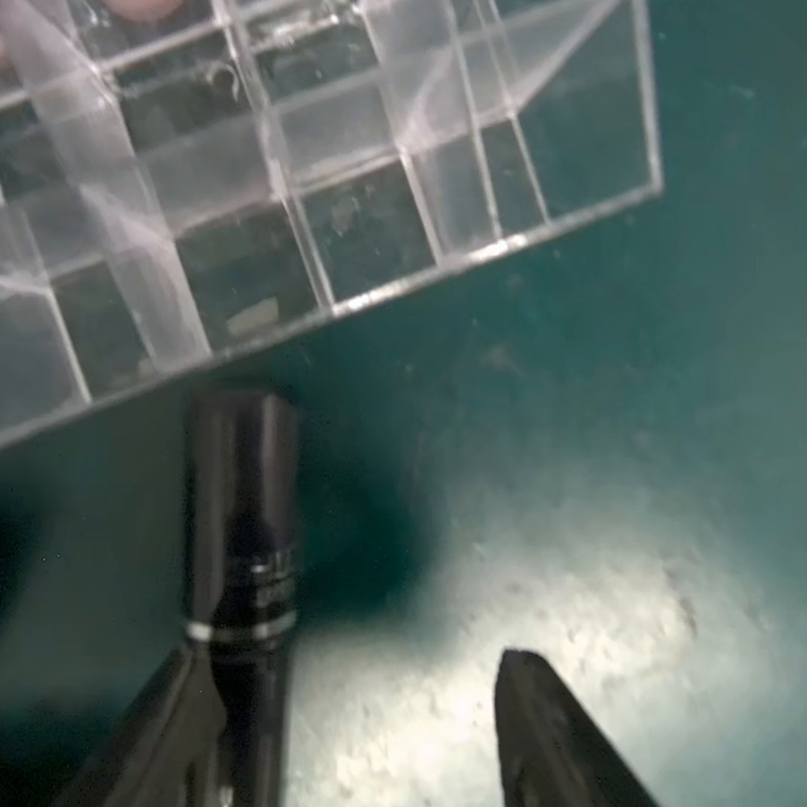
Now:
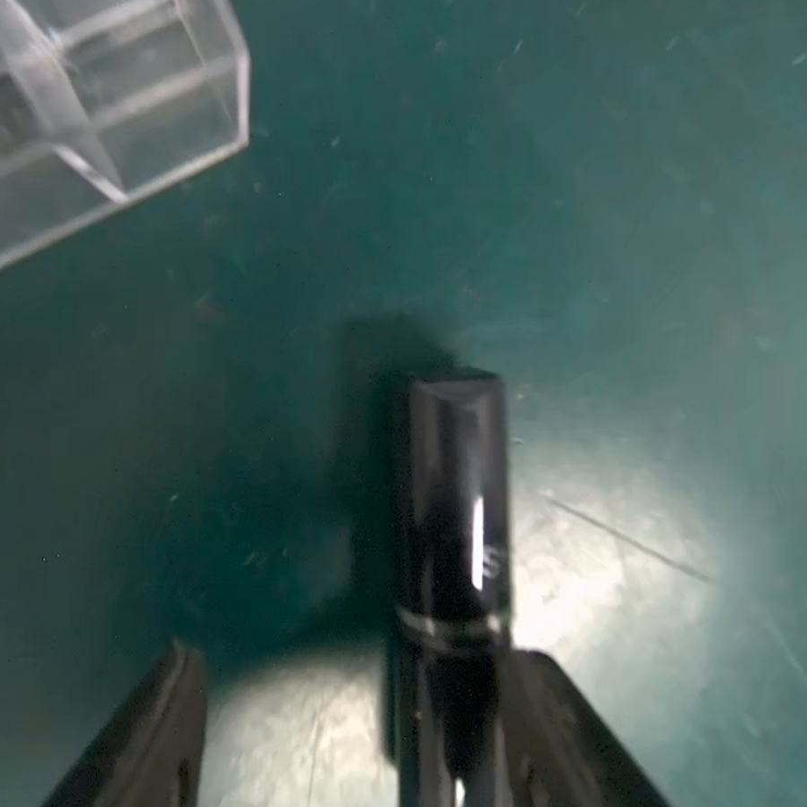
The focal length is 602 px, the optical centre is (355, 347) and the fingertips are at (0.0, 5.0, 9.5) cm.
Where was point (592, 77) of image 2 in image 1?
out of view
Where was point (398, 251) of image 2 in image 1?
[674, 322]
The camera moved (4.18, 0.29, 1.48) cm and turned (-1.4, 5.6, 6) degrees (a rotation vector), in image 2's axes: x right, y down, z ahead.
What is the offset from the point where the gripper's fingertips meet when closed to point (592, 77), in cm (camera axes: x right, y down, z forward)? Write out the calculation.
Same point in image 1: out of view, so can't triangulate
Depth by eye ≈ 11.1 cm
Right of the camera ≈ 4.4 cm
Down from the camera ≈ -4.7 cm
From the fingertips = (right, down, depth) − fingertips = (4.4, -4.7, 11.1) − (0.0, 5.0, 9.5) = (4.4, -9.7, 1.6) cm
Between the fingers? no
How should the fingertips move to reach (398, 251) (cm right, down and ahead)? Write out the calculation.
Same point in image 1: (674, 322)
Lens distortion: small
Corrected for the turn = (674, 322) rotated by (1.4, -5.6, -6) degrees = (598, 280)
Shift in x = 598 − 398 = 200 px
Pixels from centre = 598 − 355 = 243 px
Depth = (focal length × move right − pixels from centre × move ahead) / shift = (602 × 4.18 − 243 × 1.48) / 200 = (2516.36 − 359.64) / 200 = 2156.72 / 200 = 10.8 cm
Right of the camera = (x − centre x) × depth / focal length = (398 − 355) × 10.8 / 602 = 0.8 cm
Down from the camera = (y − centre y) × depth / focal length = (251 − 347) × 10.8 / 602 = -1.7 cm
From the fingertips = (right, down, depth) − fingertips = (0.8, -1.7, 10.8) − (0.0, 5.0, 9.5) = (0.8, -6.7, 1.3) cm
Between the fingers? no
